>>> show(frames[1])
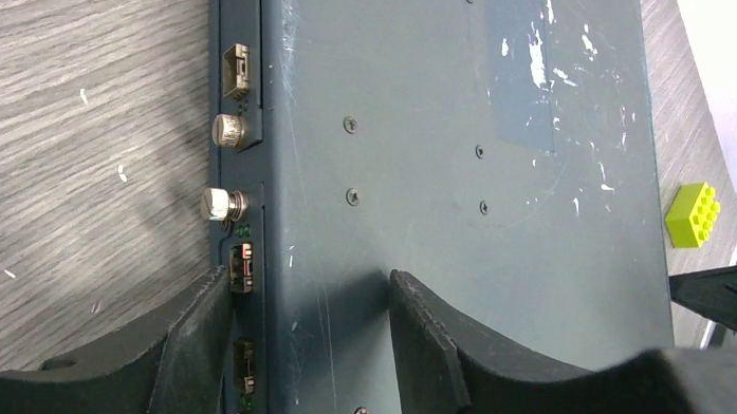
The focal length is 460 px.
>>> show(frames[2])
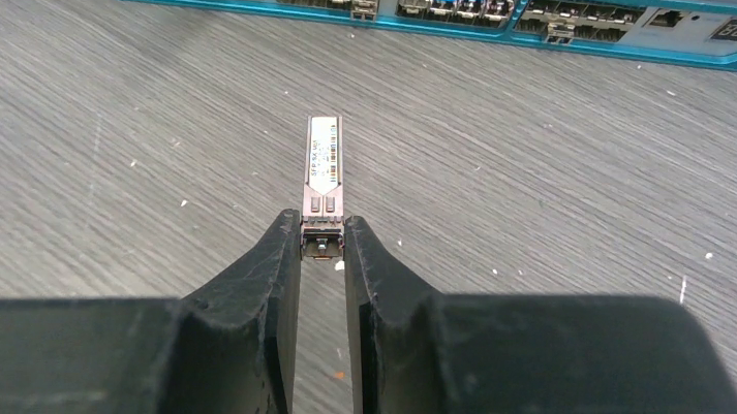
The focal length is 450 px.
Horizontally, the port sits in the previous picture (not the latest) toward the left.
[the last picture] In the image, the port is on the right.
